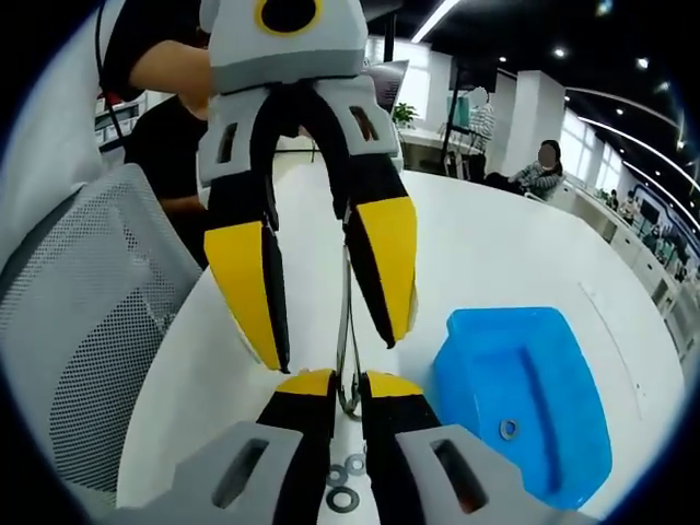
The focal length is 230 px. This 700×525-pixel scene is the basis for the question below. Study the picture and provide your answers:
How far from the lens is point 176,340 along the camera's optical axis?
0.153 metres

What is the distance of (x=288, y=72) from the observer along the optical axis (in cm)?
7.9

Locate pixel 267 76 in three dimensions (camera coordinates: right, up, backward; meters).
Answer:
(-0.040, 0.092, -0.077)

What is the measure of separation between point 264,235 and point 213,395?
13.8 cm

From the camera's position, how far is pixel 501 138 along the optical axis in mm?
3185

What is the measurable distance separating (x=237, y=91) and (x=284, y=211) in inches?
10.72

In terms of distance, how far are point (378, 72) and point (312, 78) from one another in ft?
2.633

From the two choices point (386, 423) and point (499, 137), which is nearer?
point (386, 423)

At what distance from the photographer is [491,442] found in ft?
0.340

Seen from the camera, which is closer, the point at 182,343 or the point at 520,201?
the point at 182,343

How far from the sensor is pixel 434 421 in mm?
61

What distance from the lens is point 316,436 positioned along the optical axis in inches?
2.20

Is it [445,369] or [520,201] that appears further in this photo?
[520,201]

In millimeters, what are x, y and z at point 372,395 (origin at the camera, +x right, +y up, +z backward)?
(8, -51, -82)

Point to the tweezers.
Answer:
[347,307]

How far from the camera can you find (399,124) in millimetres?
2559

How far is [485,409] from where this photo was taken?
126 millimetres

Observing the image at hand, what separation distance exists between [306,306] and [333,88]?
0.557ft
